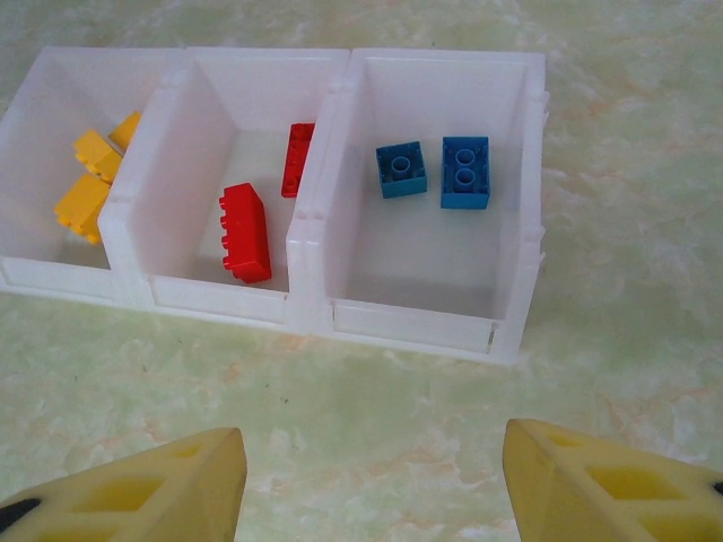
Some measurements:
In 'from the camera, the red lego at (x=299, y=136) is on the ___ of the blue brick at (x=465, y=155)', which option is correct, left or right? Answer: Left.
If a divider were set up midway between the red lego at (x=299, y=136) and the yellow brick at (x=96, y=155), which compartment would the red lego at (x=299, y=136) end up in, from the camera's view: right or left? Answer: Right.
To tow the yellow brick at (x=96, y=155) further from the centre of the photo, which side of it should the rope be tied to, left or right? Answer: Left.
